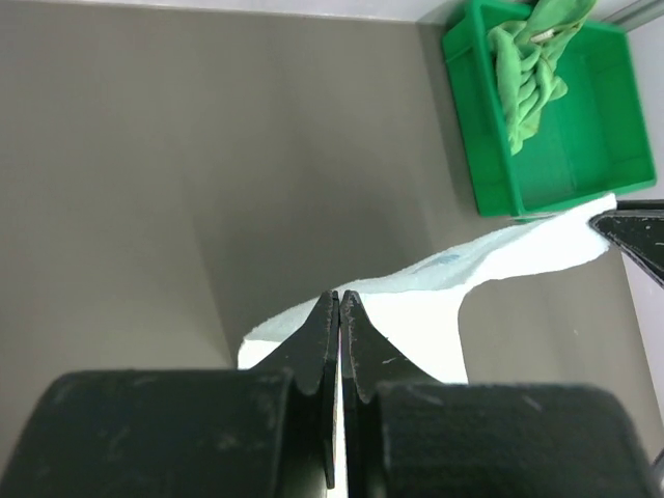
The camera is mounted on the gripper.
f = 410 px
**Question:** What's the depth of the spot at pixel 517,194 in this frame?
**Answer:** The camera is 42.5 cm from the spot at pixel 517,194.

**Question:** What's the depth of the spot at pixel 238,192 in this frame?
**Answer:** The camera is 32.6 cm from the spot at pixel 238,192.

**Question:** What's the depth of the spot at pixel 541,369 in this frame?
**Answer:** The camera is 51.8 cm from the spot at pixel 541,369.

**Question:** What's the depth of the spot at pixel 502,148 in this frame?
**Answer:** The camera is 42.5 cm from the spot at pixel 502,148.

